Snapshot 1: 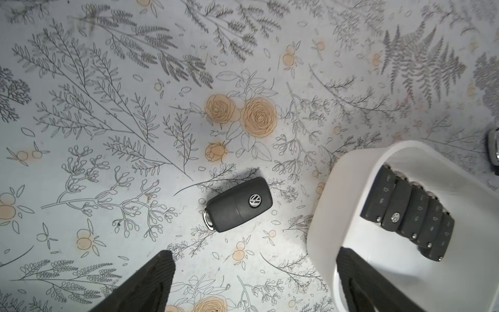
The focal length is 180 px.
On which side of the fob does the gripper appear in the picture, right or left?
Left.
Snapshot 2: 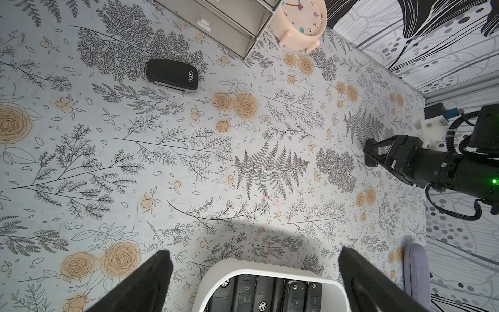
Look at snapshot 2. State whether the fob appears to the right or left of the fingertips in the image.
Left.
